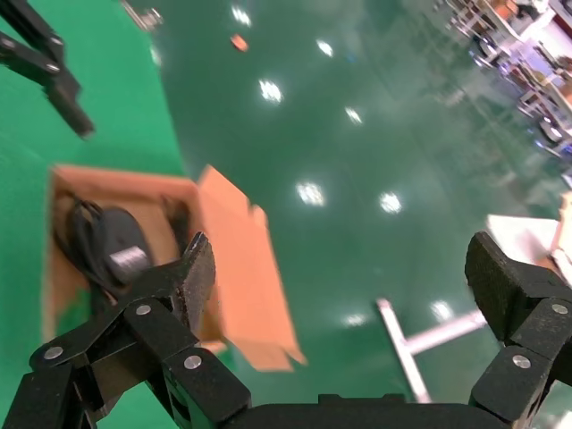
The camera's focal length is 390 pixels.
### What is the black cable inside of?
An open cardboard box

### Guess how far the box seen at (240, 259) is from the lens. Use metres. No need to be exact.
Roughly 0.64 m from the viewpoint.

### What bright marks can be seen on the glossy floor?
White spots of reflected light

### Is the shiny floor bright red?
No, the floor is green

